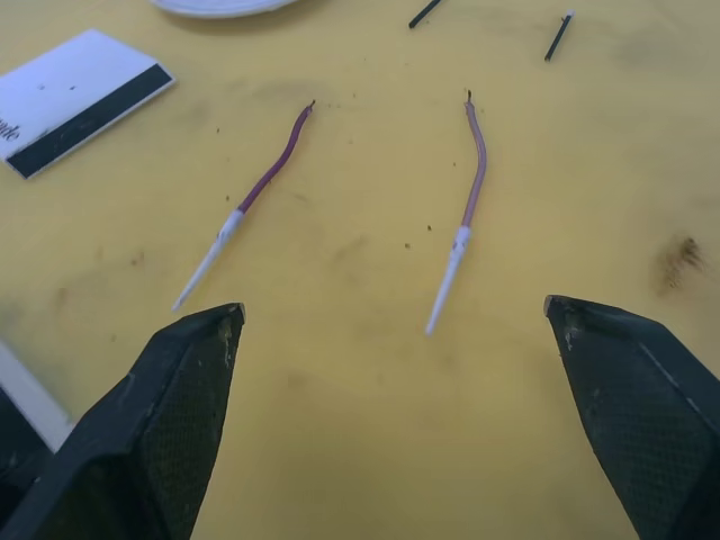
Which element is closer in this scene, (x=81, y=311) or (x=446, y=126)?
(x=81, y=311)

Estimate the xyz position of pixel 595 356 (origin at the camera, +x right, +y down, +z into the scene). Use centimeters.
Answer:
(4.4, 1.7, 8.2)

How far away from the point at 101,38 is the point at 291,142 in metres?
0.147

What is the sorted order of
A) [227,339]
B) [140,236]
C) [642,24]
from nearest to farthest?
1. [227,339]
2. [140,236]
3. [642,24]

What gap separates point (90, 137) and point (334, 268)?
0.468ft

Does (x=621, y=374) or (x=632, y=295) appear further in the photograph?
(x=632, y=295)

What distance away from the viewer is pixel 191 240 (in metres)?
0.169

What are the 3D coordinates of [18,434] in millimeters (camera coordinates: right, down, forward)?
(-105, 52, 133)

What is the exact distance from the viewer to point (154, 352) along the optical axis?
0.072 metres

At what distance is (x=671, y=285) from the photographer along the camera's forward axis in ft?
0.472

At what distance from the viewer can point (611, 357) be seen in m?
0.077

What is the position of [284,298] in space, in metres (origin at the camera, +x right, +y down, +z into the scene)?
(-0.026, 0.011, 0.151)

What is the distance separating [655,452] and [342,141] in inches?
6.33

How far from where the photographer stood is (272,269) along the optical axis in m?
0.158

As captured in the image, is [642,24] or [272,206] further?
[642,24]

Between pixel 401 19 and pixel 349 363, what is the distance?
0.203m

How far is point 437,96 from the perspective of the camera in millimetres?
205

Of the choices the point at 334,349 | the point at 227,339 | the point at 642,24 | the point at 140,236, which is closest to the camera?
the point at 227,339

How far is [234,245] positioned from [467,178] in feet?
0.311

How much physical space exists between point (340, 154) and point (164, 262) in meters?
0.084

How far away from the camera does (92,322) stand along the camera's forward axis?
15.4 cm

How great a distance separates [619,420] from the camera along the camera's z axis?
2.92 inches

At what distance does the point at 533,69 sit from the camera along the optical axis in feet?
0.698
